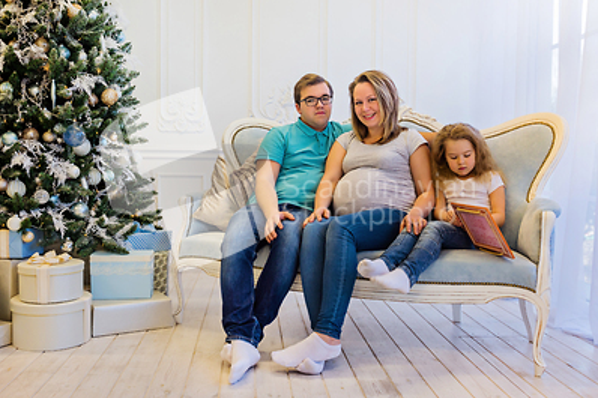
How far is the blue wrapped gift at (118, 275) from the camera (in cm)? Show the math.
Edges: (90, 275), (153, 275)
Real span ≈ 27.7 cm
Span in pixels = 153 - 90 = 63 px
Focal length ≈ 510 px
Depth = focal length × real span / span in pixels = 510 × 27.7 / 63 = 224.2 cm
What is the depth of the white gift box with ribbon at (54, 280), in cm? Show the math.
Edges: (18, 276), (83, 276)
Real span ≈ 25.7 cm
Span in pixels = 83 - 18 = 65 px
Depth = focal length × real span / span in pixels = 510 × 25.7 / 65 = 201.6 cm
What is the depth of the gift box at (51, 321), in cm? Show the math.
Edges: (11, 320), (91, 320)
Real span ≈ 30.8 cm
Span in pixels = 91 - 11 = 80 px
Depth = focal length × real span / span in pixels = 510 × 30.8 / 80 = 196.3 cm
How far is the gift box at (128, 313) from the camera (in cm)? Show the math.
Edges: (92, 318), (172, 307)
Real span ≈ 34.8 cm
Span in pixels = √((172 - 92)² + (318 - 307)²) = 81 px
Depth = focal length × real span / span in pixels = 510 × 34.8 / 81 = 219.1 cm
